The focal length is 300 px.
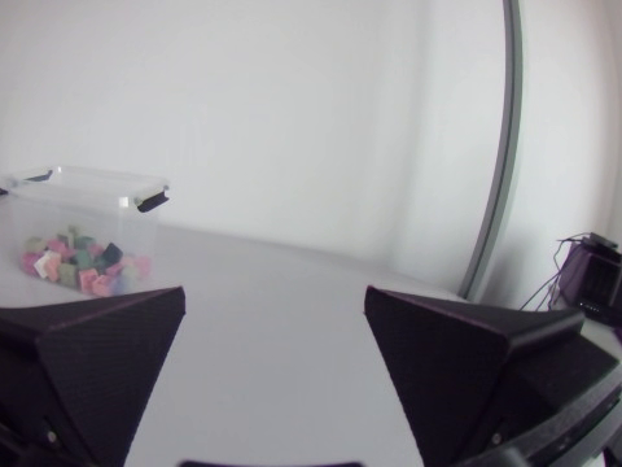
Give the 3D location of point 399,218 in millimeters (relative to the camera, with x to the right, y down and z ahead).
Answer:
(266, -42, 855)

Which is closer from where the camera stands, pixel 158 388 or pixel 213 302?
pixel 158 388

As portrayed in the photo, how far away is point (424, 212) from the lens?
2.820 feet

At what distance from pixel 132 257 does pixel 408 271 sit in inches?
31.10

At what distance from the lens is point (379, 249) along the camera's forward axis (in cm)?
87.6

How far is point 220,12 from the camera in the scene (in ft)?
2.018

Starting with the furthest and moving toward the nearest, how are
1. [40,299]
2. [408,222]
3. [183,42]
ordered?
[408,222]
[183,42]
[40,299]

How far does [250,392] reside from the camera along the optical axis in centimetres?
29.7

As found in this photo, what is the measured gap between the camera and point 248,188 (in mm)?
776

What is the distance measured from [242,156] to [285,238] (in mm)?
256

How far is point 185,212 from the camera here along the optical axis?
2.531 ft

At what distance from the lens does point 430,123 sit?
2.566 ft

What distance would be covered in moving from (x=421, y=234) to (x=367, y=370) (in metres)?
0.600

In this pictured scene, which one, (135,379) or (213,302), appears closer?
(135,379)

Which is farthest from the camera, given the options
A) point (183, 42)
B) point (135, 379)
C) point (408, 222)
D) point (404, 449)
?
point (408, 222)

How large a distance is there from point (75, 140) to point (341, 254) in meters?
0.895

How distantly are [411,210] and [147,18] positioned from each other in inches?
38.51

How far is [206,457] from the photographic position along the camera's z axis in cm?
19.9

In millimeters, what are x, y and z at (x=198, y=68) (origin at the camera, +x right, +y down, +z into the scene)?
(-291, -443, 659)

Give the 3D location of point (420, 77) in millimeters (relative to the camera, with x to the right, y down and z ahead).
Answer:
(334, -449, 737)

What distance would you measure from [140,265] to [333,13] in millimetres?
789

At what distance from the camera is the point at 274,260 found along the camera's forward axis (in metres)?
0.694

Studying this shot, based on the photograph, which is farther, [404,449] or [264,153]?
[264,153]
